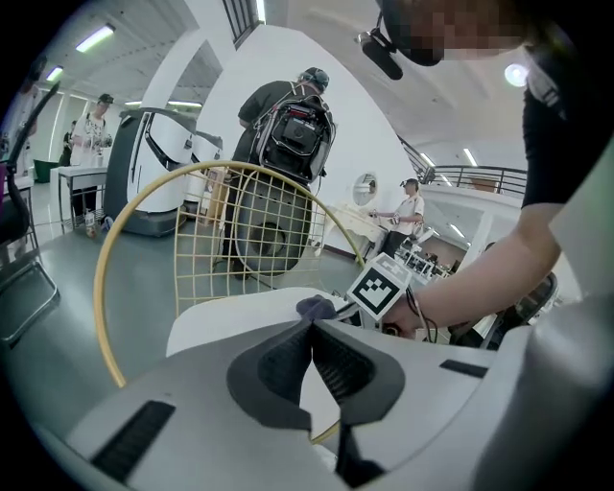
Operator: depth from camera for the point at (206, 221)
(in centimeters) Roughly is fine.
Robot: 151
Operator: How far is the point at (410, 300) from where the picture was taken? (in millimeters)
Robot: 189
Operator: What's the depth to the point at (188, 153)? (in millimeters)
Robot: 987
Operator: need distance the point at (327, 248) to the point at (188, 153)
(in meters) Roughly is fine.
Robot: 2.31
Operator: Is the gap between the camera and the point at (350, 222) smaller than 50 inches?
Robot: no
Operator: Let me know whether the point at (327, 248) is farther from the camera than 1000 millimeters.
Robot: yes
